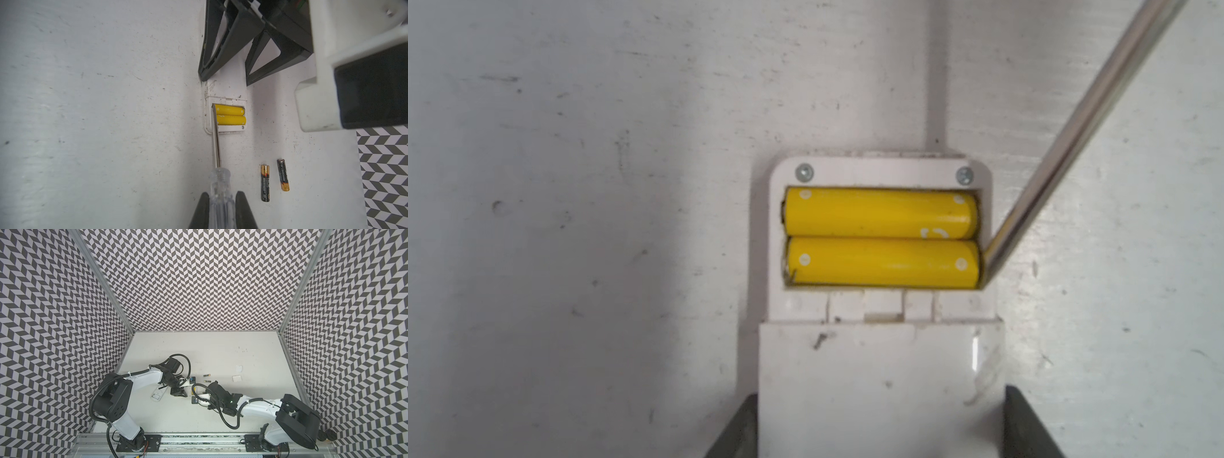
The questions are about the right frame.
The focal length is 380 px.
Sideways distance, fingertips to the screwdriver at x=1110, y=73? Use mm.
37 millimetres right
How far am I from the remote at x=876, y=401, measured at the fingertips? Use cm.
2.2 centimetres
